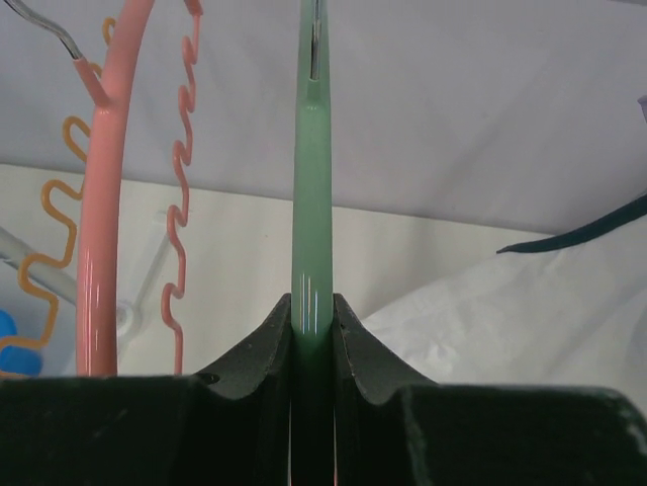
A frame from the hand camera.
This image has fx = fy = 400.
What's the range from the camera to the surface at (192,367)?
56.4cm

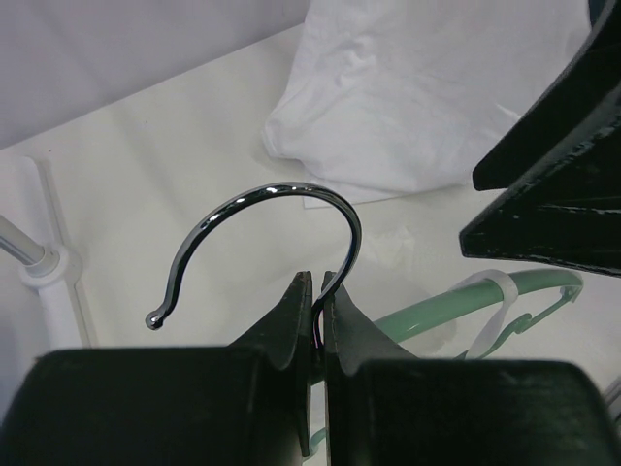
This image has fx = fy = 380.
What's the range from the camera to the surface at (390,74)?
47.1cm

